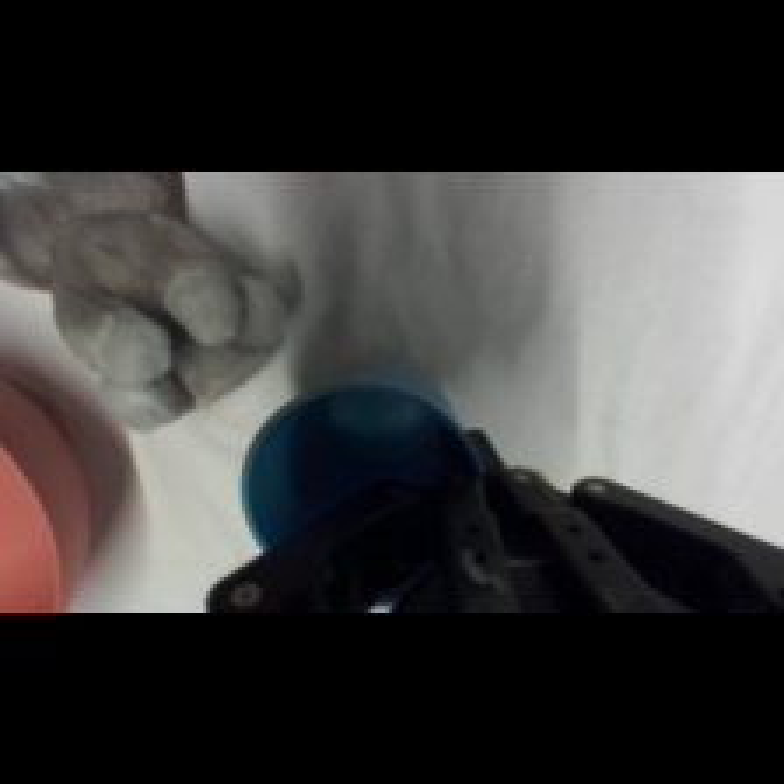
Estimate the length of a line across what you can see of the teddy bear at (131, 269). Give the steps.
Real span: about 5.7 cm
Edge pixels: (61, 328), (188, 223)
Apparent span = sqrt((188 - 61)^2 + (328 - 223)^2) = 165 px
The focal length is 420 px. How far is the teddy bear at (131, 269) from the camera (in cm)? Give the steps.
Distance = focal length * real span / apparent span = 420 * 5.7 / 165 = 14.5 cm
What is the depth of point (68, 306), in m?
0.146
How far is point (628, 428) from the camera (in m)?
0.229
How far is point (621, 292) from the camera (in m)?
0.210
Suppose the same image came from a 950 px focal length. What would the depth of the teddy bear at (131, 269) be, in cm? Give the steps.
Distance = focal length * real span / apparent span = 950 * 5.7 / 165 = 32.8 cm
